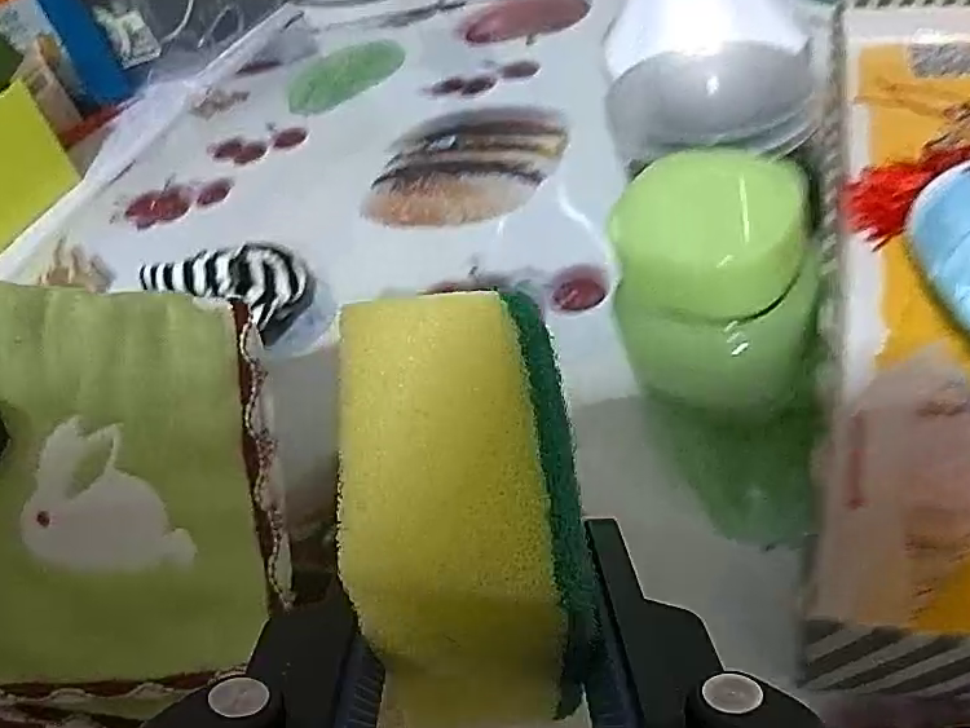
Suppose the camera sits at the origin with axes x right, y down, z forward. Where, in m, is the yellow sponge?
(-0.004, 0.015, 0.090)

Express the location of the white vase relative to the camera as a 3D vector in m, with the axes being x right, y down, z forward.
(0.079, -0.108, 0.266)

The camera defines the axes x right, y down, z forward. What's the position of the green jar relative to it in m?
(0.057, -0.013, 0.179)

